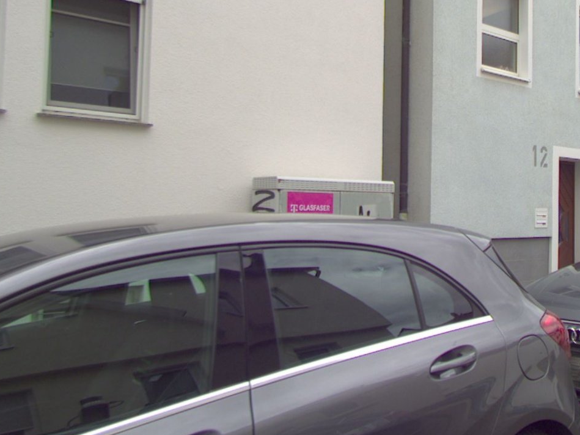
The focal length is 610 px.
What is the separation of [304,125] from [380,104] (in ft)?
3.58

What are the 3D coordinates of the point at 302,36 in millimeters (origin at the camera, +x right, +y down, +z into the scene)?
(129, -1831, 6348)

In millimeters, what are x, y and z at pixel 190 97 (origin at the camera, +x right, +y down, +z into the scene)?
(-905, -1077, 5768)

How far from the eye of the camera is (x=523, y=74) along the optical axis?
8181 mm

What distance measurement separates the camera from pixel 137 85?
18.5ft

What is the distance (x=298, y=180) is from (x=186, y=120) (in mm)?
1152

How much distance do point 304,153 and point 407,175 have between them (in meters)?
1.81

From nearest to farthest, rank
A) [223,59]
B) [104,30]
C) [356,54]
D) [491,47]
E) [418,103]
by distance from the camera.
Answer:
[104,30]
[223,59]
[356,54]
[418,103]
[491,47]

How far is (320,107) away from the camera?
6515 mm

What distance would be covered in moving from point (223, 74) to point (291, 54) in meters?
0.81

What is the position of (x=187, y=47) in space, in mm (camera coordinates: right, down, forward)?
(-930, -1515, 5730)

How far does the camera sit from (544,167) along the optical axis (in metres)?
8.52

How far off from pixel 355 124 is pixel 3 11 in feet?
11.3

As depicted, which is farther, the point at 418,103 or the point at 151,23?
the point at 418,103

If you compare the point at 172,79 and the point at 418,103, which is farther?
the point at 418,103

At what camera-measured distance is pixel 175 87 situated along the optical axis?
5683mm

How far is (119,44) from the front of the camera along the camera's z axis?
5642 millimetres

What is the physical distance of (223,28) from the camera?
5890mm

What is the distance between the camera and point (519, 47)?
27.4 ft

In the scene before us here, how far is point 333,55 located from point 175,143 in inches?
79.9

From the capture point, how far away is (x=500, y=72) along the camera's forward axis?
7.96 metres

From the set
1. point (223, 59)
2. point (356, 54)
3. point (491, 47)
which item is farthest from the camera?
point (491, 47)
